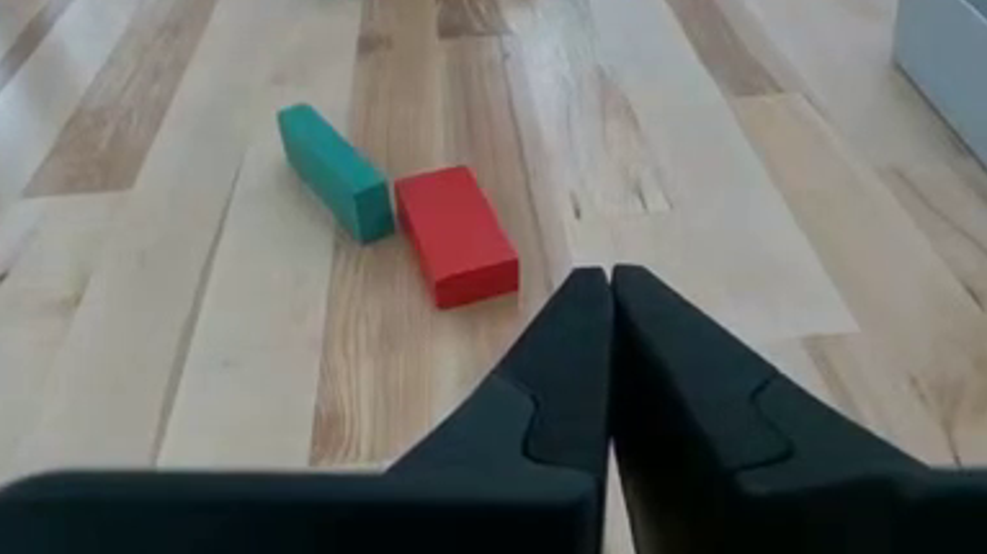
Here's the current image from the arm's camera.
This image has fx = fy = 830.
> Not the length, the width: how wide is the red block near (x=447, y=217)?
3.1 centimeters
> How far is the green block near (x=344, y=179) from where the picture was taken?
31.2 centimeters
